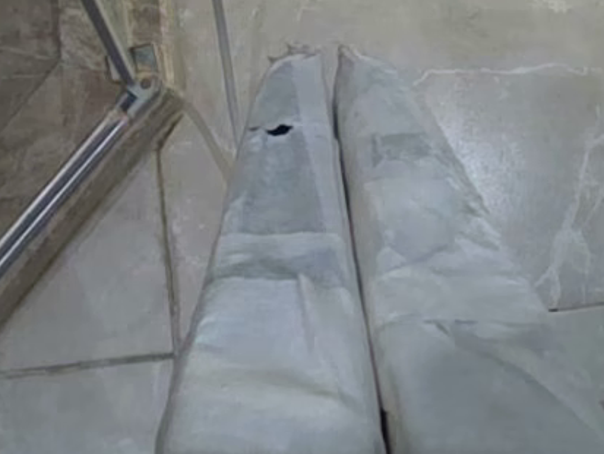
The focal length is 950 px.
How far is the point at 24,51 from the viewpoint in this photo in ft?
2.127

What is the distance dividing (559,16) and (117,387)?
40.6 centimetres

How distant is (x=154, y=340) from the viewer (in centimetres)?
63.5

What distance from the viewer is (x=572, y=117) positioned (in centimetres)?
67.6

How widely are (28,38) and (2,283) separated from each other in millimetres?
176

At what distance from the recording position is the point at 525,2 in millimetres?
687

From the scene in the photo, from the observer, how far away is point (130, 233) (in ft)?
2.125

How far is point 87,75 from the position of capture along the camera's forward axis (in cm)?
62.7

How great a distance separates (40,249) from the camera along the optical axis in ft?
2.008

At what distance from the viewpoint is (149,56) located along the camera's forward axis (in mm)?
634

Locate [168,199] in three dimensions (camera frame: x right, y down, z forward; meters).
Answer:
(-0.095, -0.019, 0.654)

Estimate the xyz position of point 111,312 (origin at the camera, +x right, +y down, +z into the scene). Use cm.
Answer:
(-13.0, 5.7, 63.7)

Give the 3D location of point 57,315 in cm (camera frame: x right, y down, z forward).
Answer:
(-16.6, 5.9, 63.3)

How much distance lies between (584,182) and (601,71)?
0.273 ft

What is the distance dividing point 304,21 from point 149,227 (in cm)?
18.6

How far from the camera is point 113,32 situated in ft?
1.817
